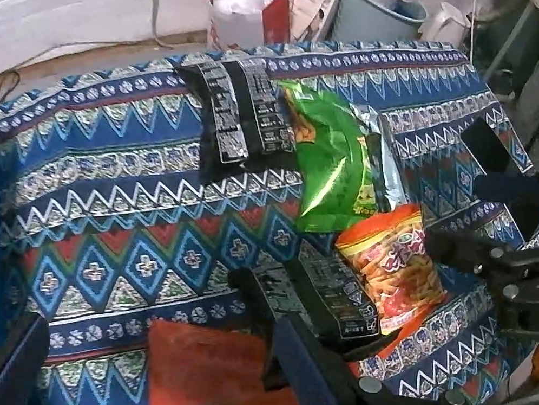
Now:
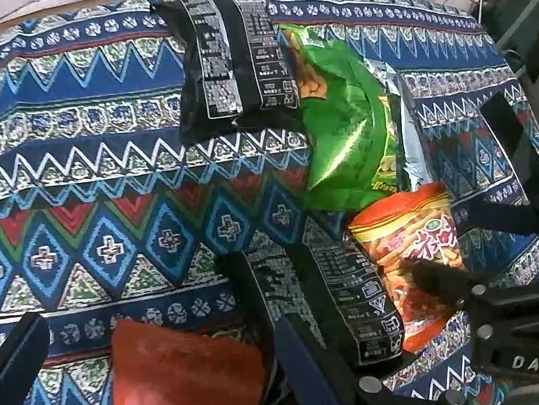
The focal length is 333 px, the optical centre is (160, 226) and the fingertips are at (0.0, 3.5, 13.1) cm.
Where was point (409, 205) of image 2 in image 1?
[386, 223]
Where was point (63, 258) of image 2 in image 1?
[109, 272]
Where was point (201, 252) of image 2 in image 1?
[217, 268]
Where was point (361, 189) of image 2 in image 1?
[345, 214]
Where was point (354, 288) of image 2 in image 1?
[337, 288]
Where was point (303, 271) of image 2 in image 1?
[296, 279]
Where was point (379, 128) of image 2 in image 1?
[356, 163]
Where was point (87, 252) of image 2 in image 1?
[128, 267]
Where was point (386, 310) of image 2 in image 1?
[363, 302]
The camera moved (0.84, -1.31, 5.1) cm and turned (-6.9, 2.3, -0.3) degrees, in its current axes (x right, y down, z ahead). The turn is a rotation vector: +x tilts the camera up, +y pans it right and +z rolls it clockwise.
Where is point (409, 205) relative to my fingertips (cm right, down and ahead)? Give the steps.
Match in image 1: (386, 223)
Lens distortion: too large to triangulate
Estimated depth ≈ 15.7 cm
Right of the camera ≈ 14.8 cm
Down from the camera ≈ -1.2 cm
From the fingertips = (right, down, depth) − fingertips = (14.8, -1.2, 15.7) − (0.0, 3.5, 13.1) = (14.8, -4.7, 2.6) cm
Between the fingers? no
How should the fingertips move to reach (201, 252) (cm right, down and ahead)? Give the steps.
Match in image 1: (217, 268)
Lens distortion: small
Corrected for the turn = (217, 268) rotated by (6.9, -2.3, 0.3) degrees = (203, 228)
Disparity in y = 228 − 252 = -24 px
Pixels from centre = 228 − 226 = 2 px
Depth = (focal length × move down − pixels from centre × move ahead) ÷ disparity = (333 × (-1.31) − 2 × 5.1) ÷ (-24) = (-436.23 − 10.2) ÷ (-24) = -446.43 ÷ (-24) = 18.6 cm
Right of the camera = (x − centre x) × depth ÷ focal length = (201 − 160) × 18.6 ÷ 333 = 2.3 cm
Down from the camera = (y − centre y) × depth ÷ focal length = (252 − 226) × 18.6 ÷ 333 = 1.5 cm
From the fingertips = (right, down, depth) − fingertips = (2.3, 1.5, 18.6) − (0.0, 3.5, 13.1) = (2.3, -2.0, 5.5) cm
Between the fingers? no
